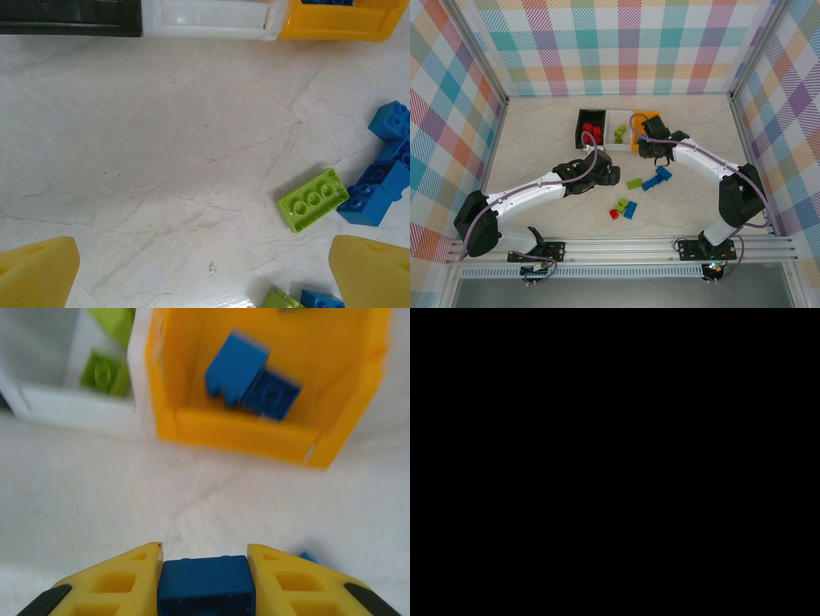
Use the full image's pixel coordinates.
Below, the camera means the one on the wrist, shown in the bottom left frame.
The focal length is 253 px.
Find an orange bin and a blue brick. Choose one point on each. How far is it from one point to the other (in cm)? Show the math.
Orange bin: pixel (243, 433), depth ≈ 16.4 cm
Blue brick: pixel (206, 584), depth ≈ 7.6 cm
Gap in the image plane ≈ 6.2 cm
Depth gap = 16.4 − 7.6 = 8.8 cm
Straight-line distance = √(gap in the image plane² + depth gap²) = √(6.2² + 8.8²) = 10.8 cm
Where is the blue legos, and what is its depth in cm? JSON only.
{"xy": [250, 378], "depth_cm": 17.3}
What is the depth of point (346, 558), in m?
0.188
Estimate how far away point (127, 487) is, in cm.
21.7
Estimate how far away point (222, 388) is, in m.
0.175
